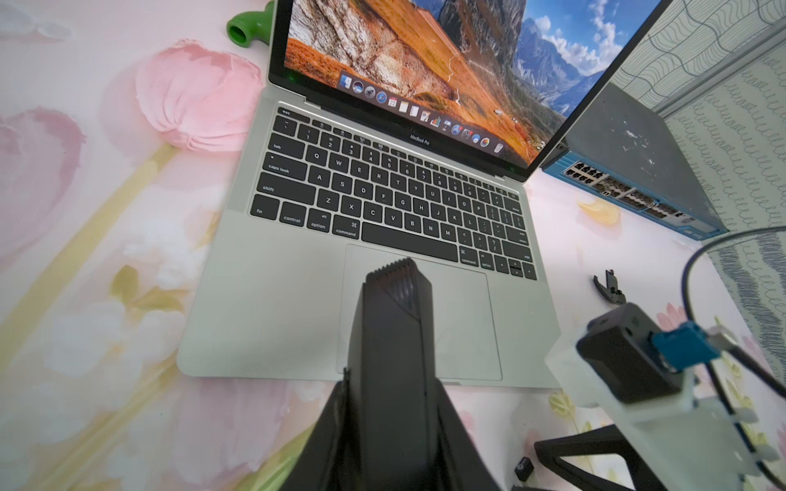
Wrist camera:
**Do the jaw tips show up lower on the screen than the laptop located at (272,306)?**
yes

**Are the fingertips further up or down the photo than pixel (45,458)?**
up

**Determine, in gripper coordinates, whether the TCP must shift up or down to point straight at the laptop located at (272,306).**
down

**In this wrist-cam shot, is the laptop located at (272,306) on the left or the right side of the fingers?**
left

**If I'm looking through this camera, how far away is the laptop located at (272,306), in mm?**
about 173 millimetres

